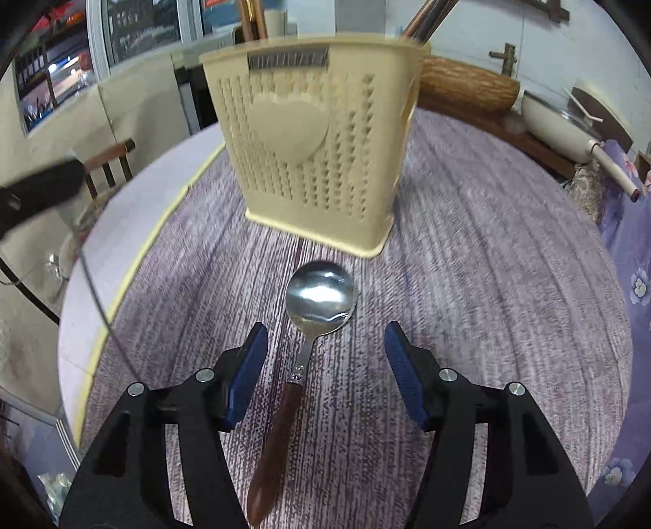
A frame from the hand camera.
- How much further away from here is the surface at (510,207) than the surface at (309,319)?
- About 8.5 cm
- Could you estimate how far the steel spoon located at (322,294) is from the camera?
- About 16.2 cm
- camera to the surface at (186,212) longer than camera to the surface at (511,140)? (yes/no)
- No
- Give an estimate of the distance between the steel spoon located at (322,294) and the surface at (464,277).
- About 11.7 cm
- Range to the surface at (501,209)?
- About 23.8 cm
